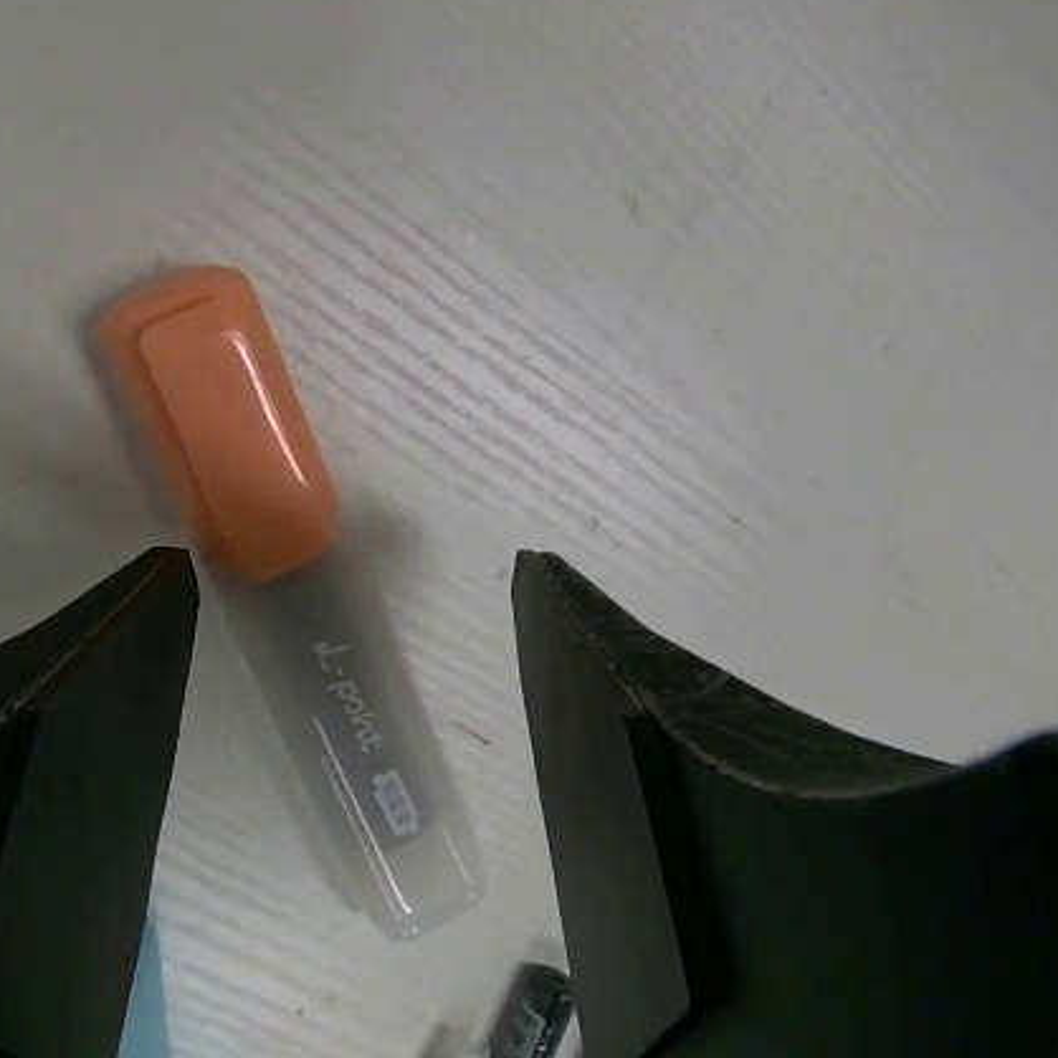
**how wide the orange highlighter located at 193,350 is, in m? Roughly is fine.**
Around 0.02m.

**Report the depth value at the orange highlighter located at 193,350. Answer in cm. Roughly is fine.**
Around 14cm.

